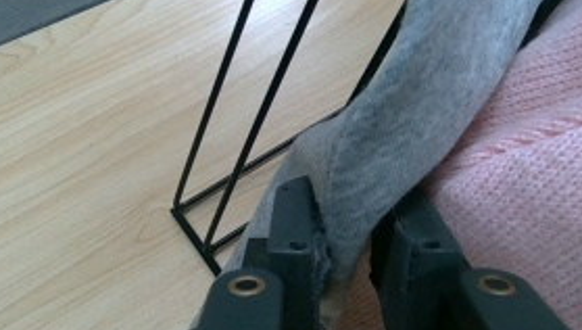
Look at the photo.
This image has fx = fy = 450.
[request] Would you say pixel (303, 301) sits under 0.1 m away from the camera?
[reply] yes
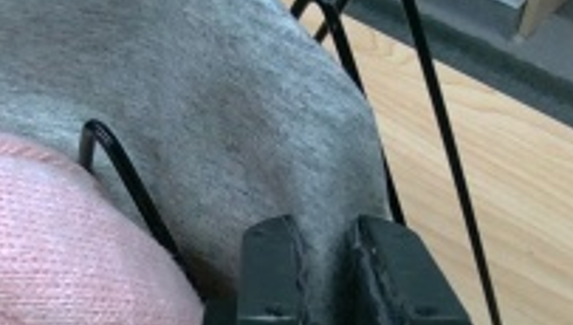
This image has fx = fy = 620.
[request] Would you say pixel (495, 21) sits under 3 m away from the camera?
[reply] yes
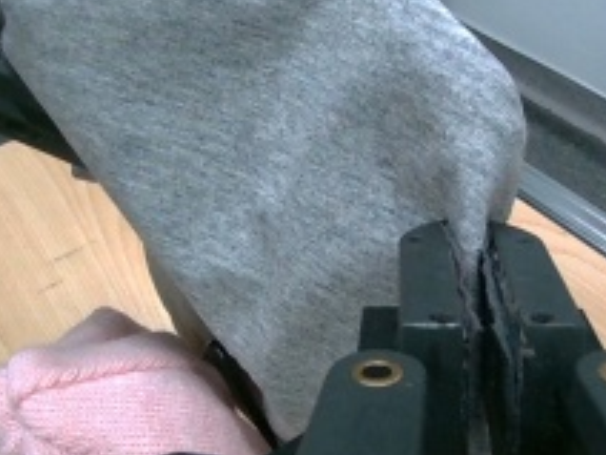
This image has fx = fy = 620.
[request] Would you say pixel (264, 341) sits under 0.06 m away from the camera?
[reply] no
